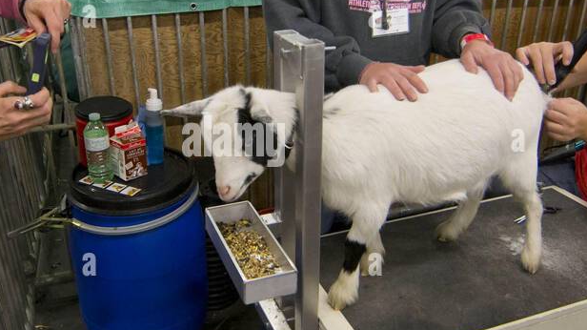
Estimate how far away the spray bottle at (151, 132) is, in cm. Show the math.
Edge pixels: (149, 87), (155, 166)
True span: about 33.9 cm
Apparent span = sqrt((155 - 149)^2 + (166 - 87)^2) = 79 px
Focal length: about 530 px
Depth = focal length * true span / apparent span = 530 * 33.9 / 79 = 227.4 cm
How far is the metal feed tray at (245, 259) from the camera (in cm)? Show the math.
Edge pixels: (228, 204), (278, 299)
True span: about 27.3 cm
Apparent span = sqrt((278 - 228)^2 + (299 - 204)^2) = 107 px
Depth = focal length * true span / apparent span = 530 * 27.3 / 107 = 135.2 cm
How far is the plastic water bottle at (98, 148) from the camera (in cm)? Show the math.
Edge pixels: (93, 112), (101, 185)
True span: about 29.3 cm
Apparent span = sqrt((101 - 93)^2 + (185 - 112)^2) = 73 px
Depth = focal length * true span / apparent span = 530 * 29.3 / 73 = 212.7 cm
